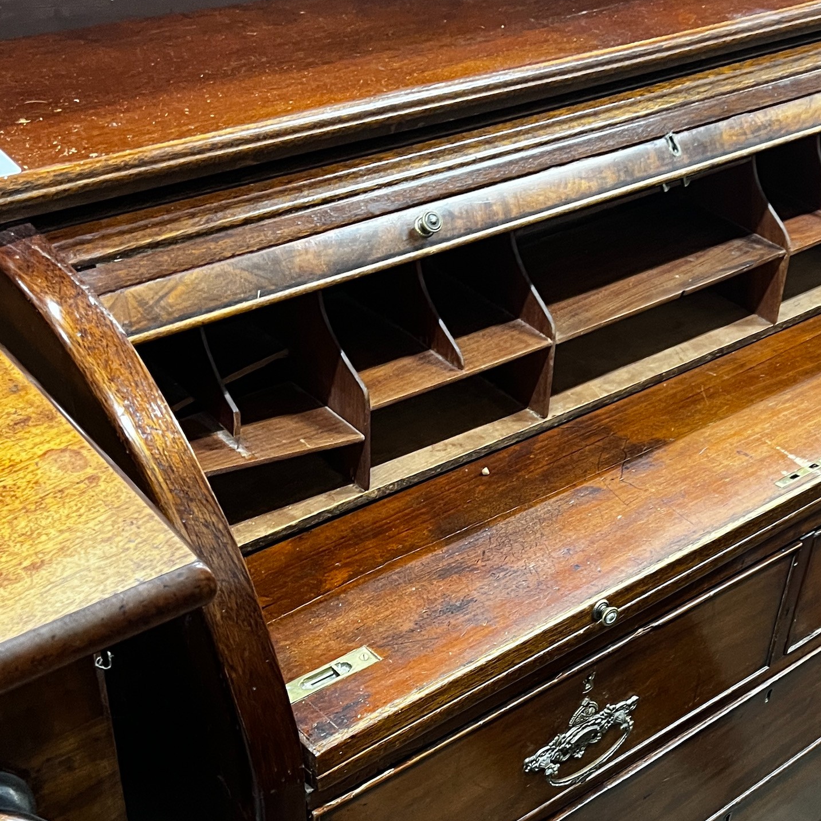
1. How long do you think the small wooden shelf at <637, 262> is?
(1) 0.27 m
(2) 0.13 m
1
